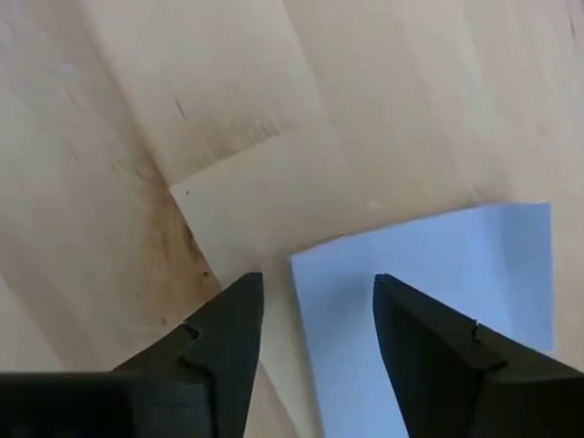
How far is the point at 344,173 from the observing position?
0.099m

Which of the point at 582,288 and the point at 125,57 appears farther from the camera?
the point at 582,288

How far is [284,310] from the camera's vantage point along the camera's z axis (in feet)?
0.322

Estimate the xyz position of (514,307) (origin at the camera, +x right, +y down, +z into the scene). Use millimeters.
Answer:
(64, 25, 114)

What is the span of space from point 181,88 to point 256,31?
2.1 centimetres

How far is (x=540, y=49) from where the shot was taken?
0.345 ft

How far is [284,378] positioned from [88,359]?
48mm

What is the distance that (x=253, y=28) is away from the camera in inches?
3.46

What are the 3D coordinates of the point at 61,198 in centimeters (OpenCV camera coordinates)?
(-5.1, -0.4, 8.5)

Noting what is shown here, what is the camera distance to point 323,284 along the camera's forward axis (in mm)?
100

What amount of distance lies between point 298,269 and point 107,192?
48 mm

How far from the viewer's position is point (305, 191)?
0.318 feet

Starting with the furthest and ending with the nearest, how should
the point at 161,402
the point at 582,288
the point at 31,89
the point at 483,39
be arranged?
the point at 582,288 > the point at 483,39 > the point at 31,89 > the point at 161,402

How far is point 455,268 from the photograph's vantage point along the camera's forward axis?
0.108m

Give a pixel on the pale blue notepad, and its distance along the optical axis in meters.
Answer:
(482, 274), 0.110 meters

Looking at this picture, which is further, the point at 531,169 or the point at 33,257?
the point at 531,169

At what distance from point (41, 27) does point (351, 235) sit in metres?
0.081

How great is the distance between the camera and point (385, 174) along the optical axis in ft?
0.332
